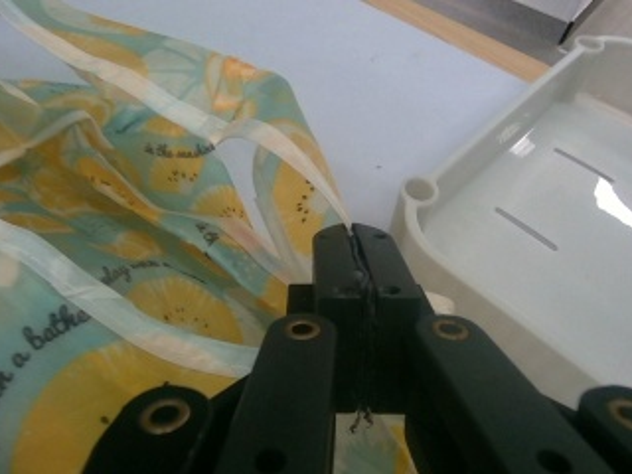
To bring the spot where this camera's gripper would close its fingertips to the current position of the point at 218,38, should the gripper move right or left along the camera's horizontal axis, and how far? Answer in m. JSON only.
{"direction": "left", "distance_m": 0.079}

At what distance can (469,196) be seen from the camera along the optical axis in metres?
0.229

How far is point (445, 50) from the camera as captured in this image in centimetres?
30.9

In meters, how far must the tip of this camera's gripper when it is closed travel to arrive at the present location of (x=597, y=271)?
0.160

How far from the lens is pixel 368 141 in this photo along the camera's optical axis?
0.256 metres

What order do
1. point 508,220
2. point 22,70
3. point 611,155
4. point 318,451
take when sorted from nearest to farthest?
1. point 318,451
2. point 508,220
3. point 611,155
4. point 22,70

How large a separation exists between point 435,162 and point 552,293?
93mm

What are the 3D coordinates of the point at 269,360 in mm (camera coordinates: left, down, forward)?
(7, 18, 63)

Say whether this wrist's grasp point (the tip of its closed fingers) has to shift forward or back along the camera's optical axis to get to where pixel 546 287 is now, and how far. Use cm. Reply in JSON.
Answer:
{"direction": "forward", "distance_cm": 9.0}

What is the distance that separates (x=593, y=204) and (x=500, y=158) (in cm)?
5.3

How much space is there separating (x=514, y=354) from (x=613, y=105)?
0.199 m

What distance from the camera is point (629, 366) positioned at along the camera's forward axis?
183 mm

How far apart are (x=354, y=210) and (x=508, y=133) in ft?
0.310

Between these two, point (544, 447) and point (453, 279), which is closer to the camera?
point (544, 447)

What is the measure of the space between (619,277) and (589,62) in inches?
5.32

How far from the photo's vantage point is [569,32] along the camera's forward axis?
4.619ft

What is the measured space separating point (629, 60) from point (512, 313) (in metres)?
0.201

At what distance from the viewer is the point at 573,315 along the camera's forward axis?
19.5 cm

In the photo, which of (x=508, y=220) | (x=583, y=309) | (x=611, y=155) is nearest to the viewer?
(x=583, y=309)

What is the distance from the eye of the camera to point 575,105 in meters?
0.273

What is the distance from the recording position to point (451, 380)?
5.9cm

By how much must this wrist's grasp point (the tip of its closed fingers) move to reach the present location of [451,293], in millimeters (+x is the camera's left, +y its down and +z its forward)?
(-46, 16, 60)

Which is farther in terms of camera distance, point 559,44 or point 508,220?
point 559,44

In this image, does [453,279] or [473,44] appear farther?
[473,44]

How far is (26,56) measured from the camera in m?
0.292

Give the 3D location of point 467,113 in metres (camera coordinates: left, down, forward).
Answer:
(-0.096, -0.078, 0.272)

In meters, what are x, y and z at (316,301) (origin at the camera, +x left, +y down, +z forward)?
(0.000, 0.012, 0.081)
